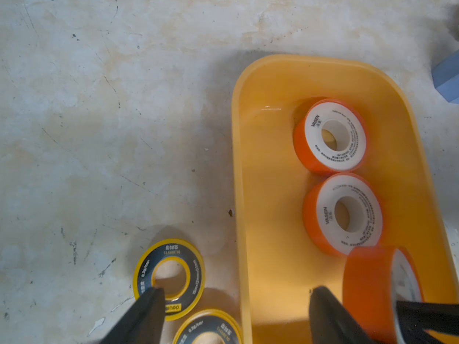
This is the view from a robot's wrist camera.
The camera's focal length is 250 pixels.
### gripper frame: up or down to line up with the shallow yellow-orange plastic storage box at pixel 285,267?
Down.

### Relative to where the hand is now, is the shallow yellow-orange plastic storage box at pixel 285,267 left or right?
Right.

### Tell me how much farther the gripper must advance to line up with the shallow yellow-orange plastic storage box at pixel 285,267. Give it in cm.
9.1 cm.

